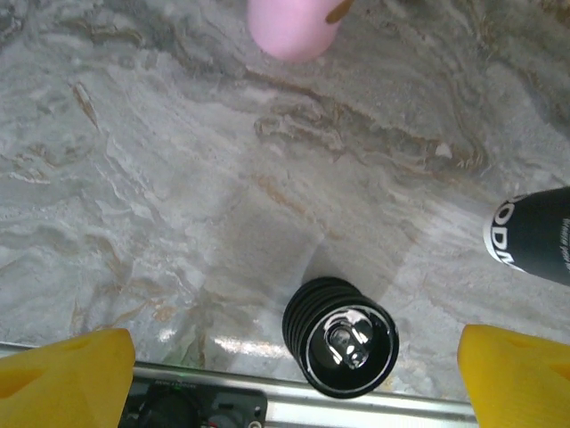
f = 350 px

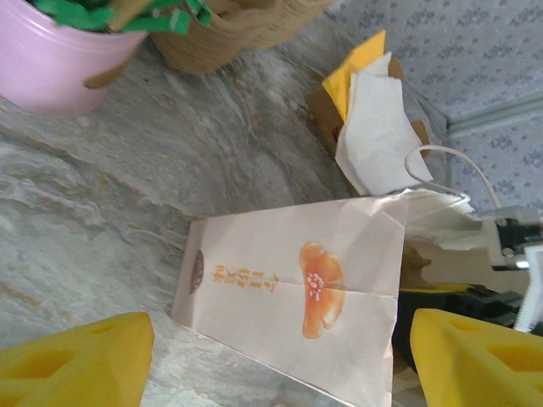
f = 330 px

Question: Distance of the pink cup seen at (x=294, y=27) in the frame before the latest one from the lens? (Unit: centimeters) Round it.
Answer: 33 cm

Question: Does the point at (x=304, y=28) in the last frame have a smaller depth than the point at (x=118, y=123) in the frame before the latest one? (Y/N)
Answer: N

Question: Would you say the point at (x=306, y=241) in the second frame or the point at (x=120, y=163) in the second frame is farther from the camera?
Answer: the point at (x=120, y=163) in the second frame

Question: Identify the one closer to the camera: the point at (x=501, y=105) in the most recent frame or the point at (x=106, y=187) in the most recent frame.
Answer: the point at (x=106, y=187) in the most recent frame

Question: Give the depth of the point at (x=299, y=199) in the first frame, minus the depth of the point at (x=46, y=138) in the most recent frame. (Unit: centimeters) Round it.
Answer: 9 cm

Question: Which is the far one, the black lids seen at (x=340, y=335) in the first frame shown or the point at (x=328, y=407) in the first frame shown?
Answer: the point at (x=328, y=407) in the first frame shown

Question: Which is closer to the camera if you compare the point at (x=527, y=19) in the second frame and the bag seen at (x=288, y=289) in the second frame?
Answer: the bag seen at (x=288, y=289) in the second frame

